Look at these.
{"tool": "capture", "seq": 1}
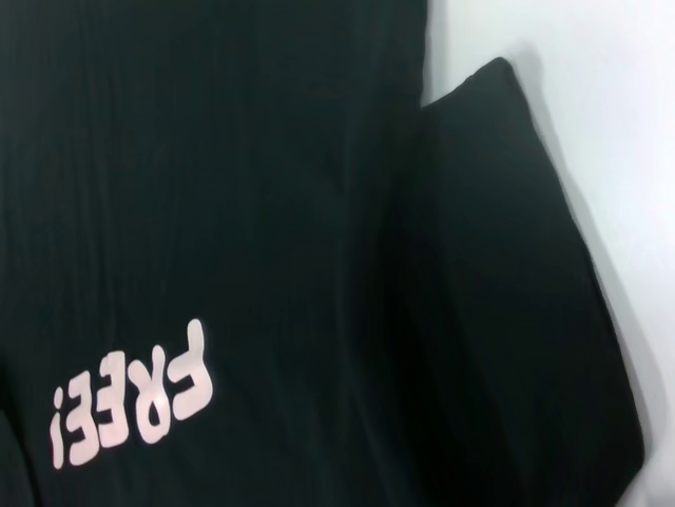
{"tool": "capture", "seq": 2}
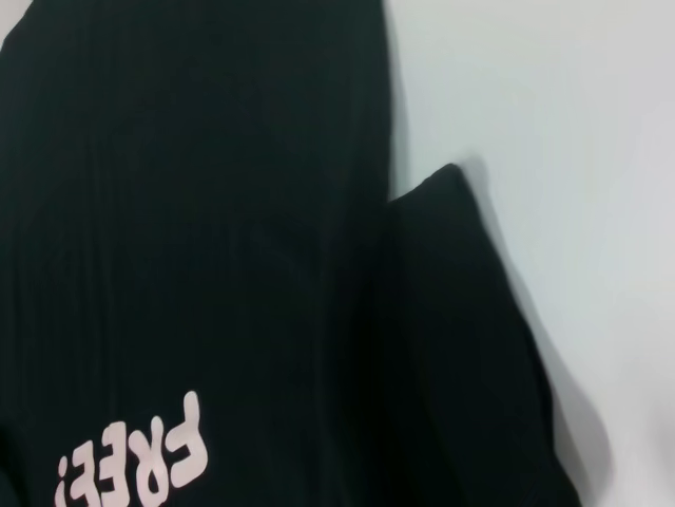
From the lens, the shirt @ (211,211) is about 376 millimetres away.
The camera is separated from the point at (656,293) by 206 millimetres.
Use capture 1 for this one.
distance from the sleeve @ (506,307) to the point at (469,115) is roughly 70 millimetres
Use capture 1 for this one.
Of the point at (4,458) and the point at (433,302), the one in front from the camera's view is the point at (433,302).
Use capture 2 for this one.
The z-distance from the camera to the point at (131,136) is 456 millimetres.
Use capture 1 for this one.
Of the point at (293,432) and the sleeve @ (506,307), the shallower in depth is the sleeve @ (506,307).
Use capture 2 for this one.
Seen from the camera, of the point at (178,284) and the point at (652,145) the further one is the point at (178,284).
